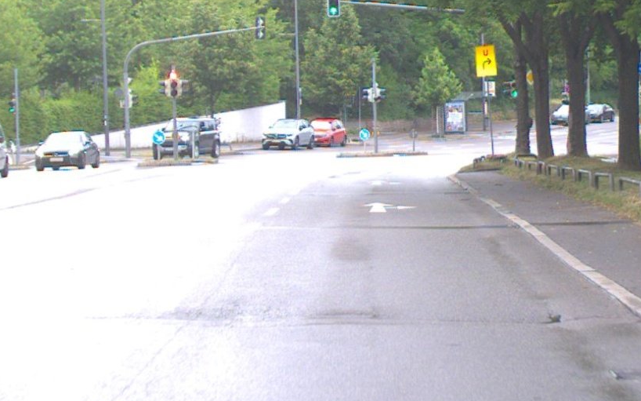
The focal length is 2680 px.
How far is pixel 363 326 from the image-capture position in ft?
60.7

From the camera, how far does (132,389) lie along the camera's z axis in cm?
1419

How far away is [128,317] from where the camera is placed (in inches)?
755

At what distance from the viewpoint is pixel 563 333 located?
17951 mm

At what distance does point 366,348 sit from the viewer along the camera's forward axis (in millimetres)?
16651

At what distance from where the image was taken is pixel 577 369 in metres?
15.8
